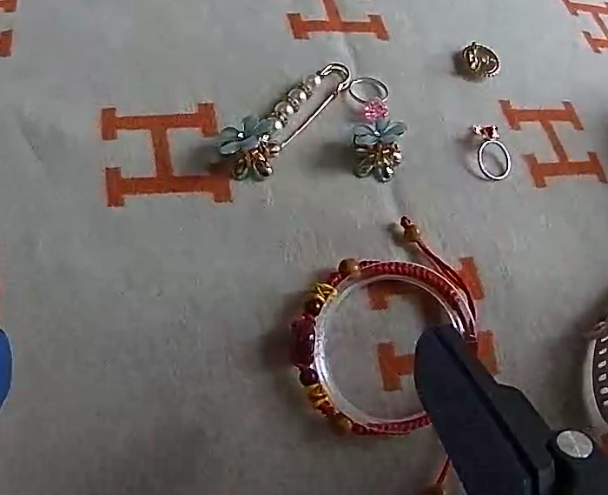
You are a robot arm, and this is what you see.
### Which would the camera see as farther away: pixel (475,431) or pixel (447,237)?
pixel (447,237)

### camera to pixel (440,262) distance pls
Somewhere near 7.6 in.

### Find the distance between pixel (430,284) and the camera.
The depth is 7.4 in.

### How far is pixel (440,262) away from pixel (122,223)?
4.6 in or so.

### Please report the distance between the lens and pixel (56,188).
Depth: 7.2 in.

